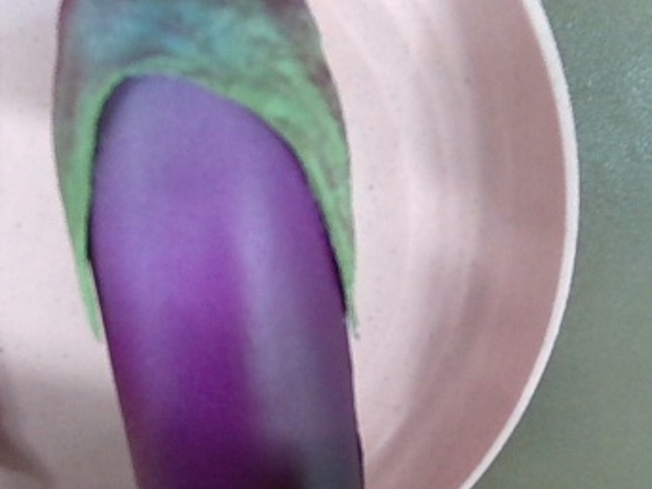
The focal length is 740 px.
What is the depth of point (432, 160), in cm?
14.9
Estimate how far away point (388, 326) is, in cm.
16.8
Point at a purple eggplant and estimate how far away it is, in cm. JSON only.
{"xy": [213, 261], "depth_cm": 9.2}
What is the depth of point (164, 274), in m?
0.093
